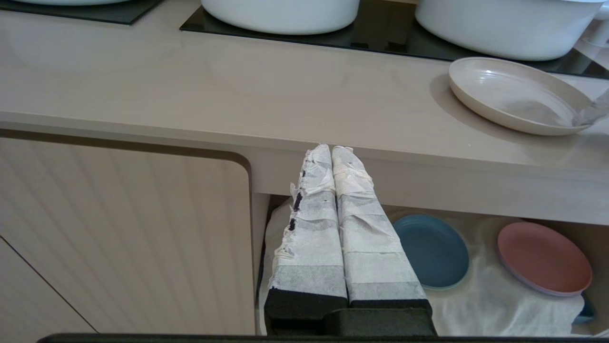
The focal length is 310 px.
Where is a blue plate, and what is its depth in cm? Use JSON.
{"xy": [434, 247], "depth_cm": 77.8}
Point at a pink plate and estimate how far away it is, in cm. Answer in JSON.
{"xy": [544, 260], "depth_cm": 76.4}
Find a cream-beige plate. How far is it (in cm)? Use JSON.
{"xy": [512, 93], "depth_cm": 48.4}
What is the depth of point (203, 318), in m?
0.68
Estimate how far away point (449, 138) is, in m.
0.38
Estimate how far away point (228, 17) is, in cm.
54.1
